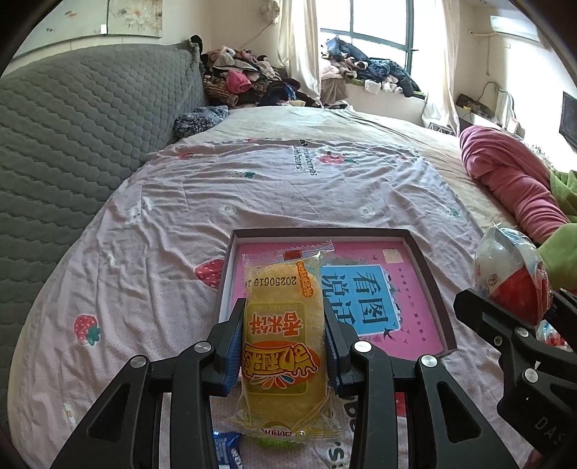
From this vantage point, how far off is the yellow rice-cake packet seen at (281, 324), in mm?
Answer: 92 mm
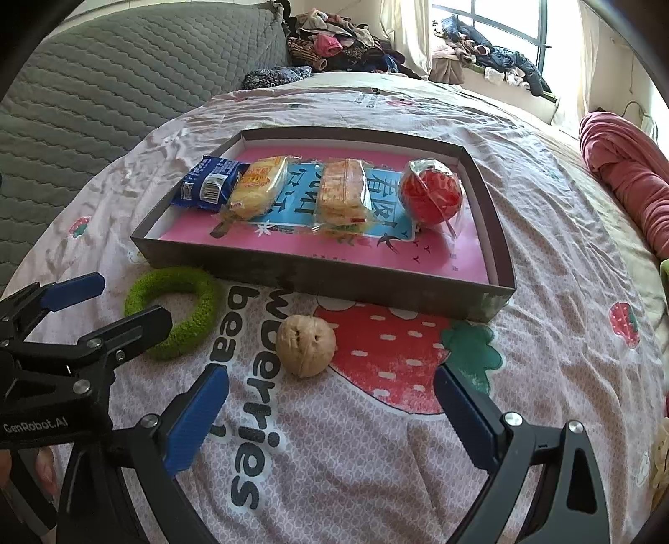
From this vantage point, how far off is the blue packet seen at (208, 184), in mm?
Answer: 213 mm
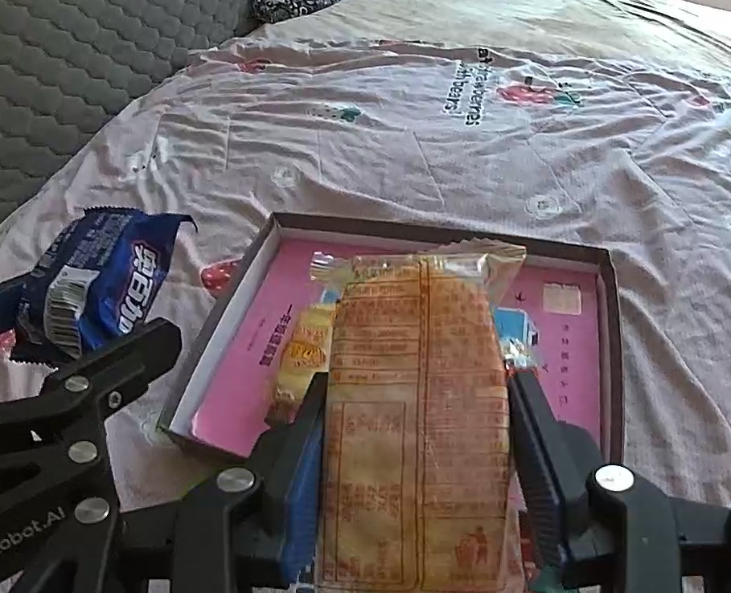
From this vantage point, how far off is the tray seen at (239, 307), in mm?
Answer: 406 mm
